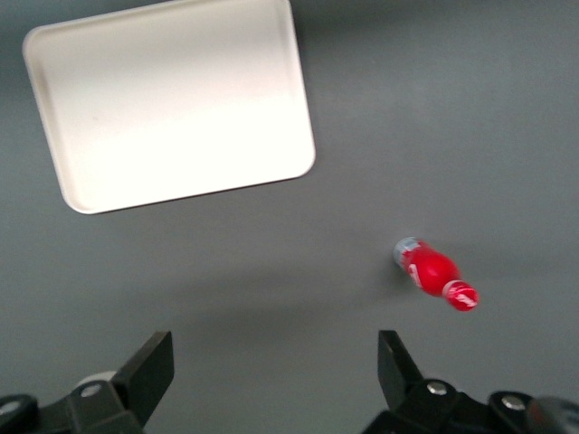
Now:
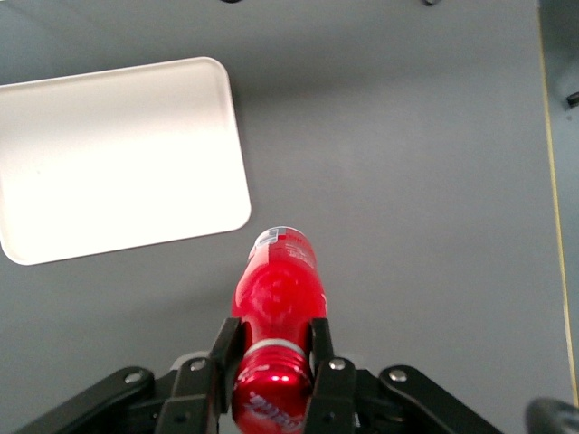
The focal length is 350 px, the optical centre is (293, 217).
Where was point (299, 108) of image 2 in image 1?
[368, 42]
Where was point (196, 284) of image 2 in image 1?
[257, 235]
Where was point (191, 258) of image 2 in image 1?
[251, 207]
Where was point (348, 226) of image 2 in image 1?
[420, 173]
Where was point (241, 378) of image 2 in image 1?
moved
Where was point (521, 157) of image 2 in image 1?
out of view
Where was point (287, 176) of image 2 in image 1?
[353, 118]
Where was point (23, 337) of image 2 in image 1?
[89, 286]
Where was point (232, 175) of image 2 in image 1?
[294, 118]
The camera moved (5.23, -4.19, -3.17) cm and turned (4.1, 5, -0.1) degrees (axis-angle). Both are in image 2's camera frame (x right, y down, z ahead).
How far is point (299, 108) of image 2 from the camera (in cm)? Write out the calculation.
Match in image 1: (368, 42)
Lens distortion: small
Without the rotation = (368, 42) rotated by (-4.1, -5, 0.1) degrees = (335, 75)
Parallax in x = 335 - 299 = 36 px
Pixels from centre = 335 - 293 = 42 px
Depth = (focal length * move right - pixels from centre * move ahead) / parallax = (350 * 5.23 - 42 * (-3.17)) / 36 = (1830.5 - (-133.14)) / 36 = 1963.64 / 36 = 54.5 cm
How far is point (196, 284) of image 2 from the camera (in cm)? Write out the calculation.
Match in image 1: (257, 235)
Lens distortion: small
Without the rotation = (257, 235) rotated by (-4.1, -5, 0.1) degrees = (225, 261)
Parallax in x = 225 - 196 = 29 px
Pixels from centre = 225 - 293 = -68 px
Depth = (focal length * move right - pixels from centre * move ahead) / parallax = (350 * 5.23 - (-68) * (-3.17)) / 29 = (1830.5 - 215.56) / 29 = 1614.94 / 29 = 55.7 cm
